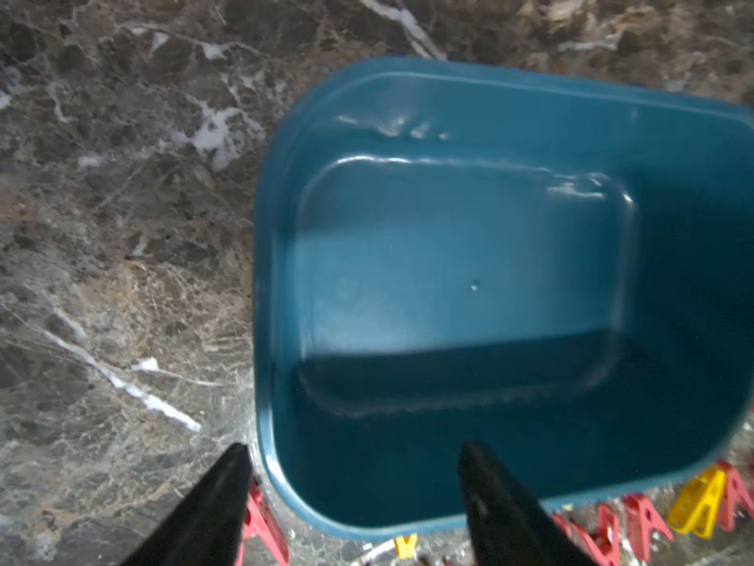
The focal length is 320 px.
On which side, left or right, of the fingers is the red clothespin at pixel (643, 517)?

It's right for the red clothespin at pixel (643, 517).

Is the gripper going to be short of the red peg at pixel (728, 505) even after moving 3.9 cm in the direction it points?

yes

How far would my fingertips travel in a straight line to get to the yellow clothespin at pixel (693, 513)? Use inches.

13.1 in, roughly.

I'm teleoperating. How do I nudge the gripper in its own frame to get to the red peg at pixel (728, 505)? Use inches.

The TCP reaches the red peg at pixel (728, 505) after a tool-frame translation of 12.1 in to the right, 7.3 in down and 3.5 in forward.

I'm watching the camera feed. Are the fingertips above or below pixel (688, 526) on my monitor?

In the shot, the fingertips are above pixel (688, 526).

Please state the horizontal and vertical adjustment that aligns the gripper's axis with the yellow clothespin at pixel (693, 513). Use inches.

Shift 10.5 in to the right and 7.1 in down.

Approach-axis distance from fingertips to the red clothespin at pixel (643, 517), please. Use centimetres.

About 7.2 cm.

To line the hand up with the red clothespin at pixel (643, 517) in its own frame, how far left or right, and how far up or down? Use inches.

The in-plane displacement from the gripper axis to the red clothespin at pixel (643, 517) amounts to 8.6 in to the right and 6.7 in down.

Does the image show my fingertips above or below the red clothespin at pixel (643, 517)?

The fingertips appear above the red clothespin at pixel (643, 517) in the image.

